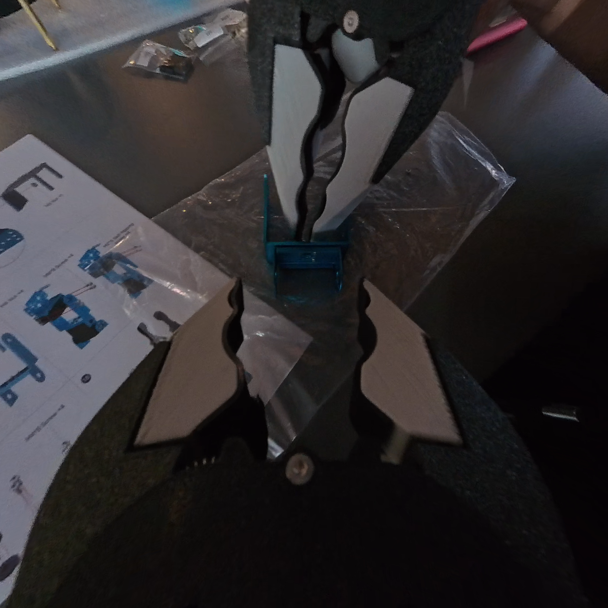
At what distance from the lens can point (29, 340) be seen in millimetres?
155

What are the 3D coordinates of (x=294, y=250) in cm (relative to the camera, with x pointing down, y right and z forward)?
(-3.5, -0.6, 16.6)

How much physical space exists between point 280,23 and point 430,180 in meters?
0.16

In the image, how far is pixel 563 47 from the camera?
179mm

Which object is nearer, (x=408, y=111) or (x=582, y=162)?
(x=408, y=111)

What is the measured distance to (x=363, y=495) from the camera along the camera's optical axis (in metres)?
0.05

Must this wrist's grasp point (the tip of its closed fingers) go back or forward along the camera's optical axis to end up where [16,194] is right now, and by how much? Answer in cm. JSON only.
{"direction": "forward", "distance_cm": 3.8}

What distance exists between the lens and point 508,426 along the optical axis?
0.06m

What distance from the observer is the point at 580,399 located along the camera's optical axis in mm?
154

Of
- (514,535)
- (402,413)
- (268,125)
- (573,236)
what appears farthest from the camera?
(573,236)

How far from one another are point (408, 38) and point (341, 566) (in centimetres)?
15.9

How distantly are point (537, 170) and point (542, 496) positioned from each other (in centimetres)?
28.8

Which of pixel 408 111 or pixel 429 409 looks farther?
pixel 408 111

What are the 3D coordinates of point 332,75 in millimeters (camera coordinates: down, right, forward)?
(-117, 15, 131)

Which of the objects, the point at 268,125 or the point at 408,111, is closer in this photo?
the point at 408,111

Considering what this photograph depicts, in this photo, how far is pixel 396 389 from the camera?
0.239 feet

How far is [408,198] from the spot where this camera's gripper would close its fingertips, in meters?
0.13

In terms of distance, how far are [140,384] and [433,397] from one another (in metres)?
0.08

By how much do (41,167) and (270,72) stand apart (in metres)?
0.21

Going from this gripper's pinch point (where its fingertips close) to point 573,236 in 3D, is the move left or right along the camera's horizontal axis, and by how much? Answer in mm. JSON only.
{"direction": "right", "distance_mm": 218}

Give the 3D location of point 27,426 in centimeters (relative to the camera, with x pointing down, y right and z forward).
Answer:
(6.7, -15.1, 13.9)

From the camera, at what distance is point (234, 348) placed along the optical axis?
0.337ft

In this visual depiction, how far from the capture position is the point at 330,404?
0.15m

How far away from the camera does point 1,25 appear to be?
0.25m

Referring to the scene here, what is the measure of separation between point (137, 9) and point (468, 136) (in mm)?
367

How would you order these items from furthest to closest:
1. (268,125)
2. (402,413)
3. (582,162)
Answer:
(582,162) > (268,125) > (402,413)

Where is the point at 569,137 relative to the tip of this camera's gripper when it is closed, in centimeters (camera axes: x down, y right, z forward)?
(-14.6, 25.6, 9.3)
